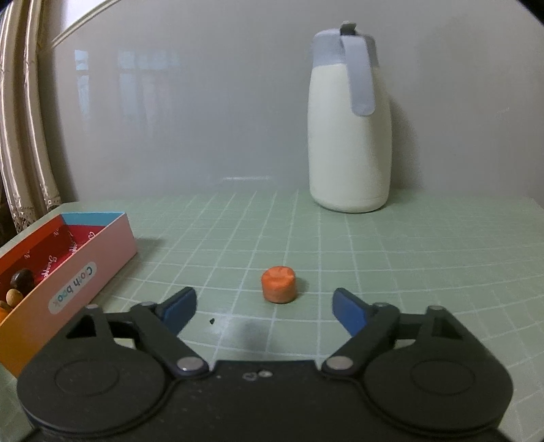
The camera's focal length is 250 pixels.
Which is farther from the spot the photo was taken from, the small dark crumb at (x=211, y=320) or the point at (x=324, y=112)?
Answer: point at (x=324, y=112)
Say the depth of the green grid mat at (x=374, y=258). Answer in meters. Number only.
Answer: 0.25
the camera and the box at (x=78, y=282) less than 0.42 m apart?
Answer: yep
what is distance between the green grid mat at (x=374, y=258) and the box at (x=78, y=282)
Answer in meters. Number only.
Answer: 0.32
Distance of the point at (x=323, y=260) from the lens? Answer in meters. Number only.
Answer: 0.26
